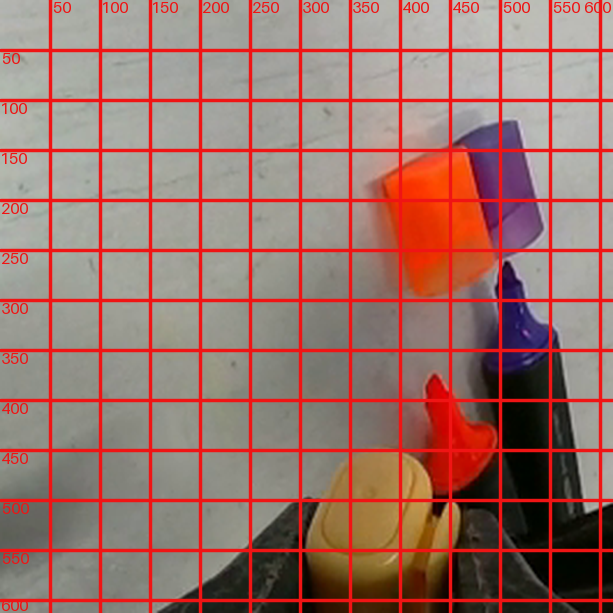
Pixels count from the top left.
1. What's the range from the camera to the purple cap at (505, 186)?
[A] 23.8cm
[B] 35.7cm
A
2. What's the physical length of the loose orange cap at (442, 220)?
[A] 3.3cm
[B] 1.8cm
A
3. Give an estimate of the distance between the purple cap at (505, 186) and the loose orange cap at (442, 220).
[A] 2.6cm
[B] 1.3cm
A
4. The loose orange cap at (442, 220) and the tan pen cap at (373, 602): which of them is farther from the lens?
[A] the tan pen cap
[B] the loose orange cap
B
